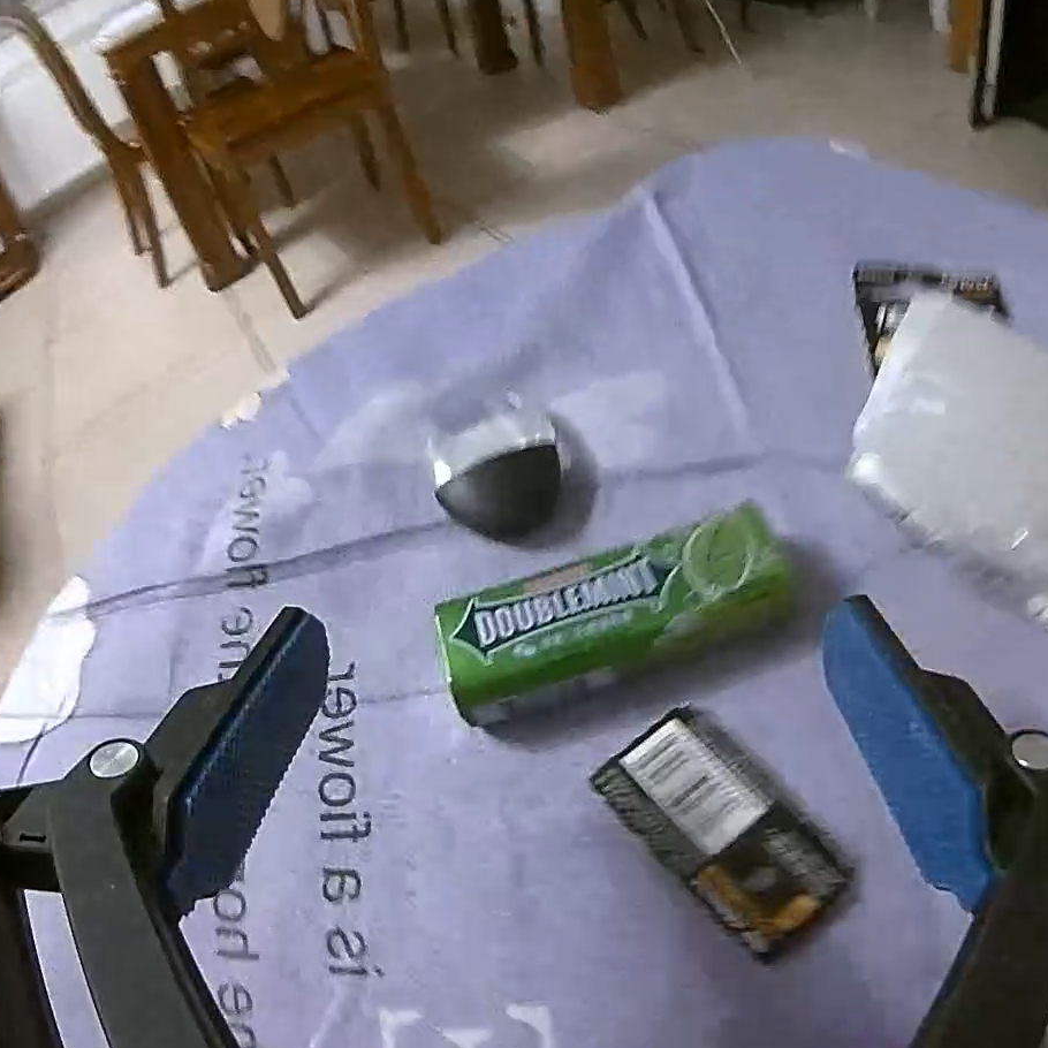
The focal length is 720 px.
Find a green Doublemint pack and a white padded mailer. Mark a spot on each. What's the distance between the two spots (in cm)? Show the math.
Green Doublemint pack: pixel (615, 612), depth ≈ 15.1 cm
White padded mailer: pixel (1012, 462), depth ≈ 16.0 cm
Offset across the image ≈ 10.9 cm
Depth offset = 16.0 − 15.1 = 0.9 cm
Distance = √(offset across the image² + depth offset²) = √(10.9² + 0.9²) = 10.9 cm
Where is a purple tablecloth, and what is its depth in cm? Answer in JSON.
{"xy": [477, 980], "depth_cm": 12.3}
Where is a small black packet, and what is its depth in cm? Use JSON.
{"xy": [724, 830], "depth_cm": 13.1}
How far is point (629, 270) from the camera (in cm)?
27.3
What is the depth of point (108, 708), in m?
0.175
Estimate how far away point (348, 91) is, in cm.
137.6
